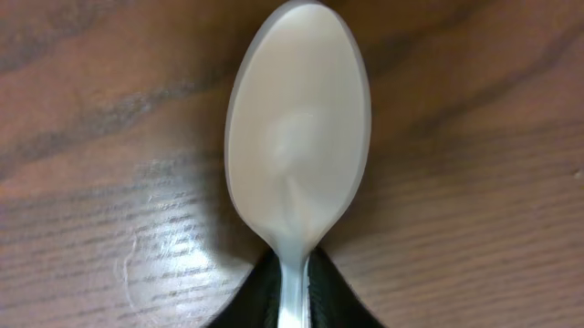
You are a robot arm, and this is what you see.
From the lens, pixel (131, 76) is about 82 mm away.
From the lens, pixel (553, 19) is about 82 mm away.
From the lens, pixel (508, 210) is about 97 mm away.
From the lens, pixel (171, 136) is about 87 mm away.
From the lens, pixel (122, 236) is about 94 mm away.
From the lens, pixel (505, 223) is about 98 mm away.
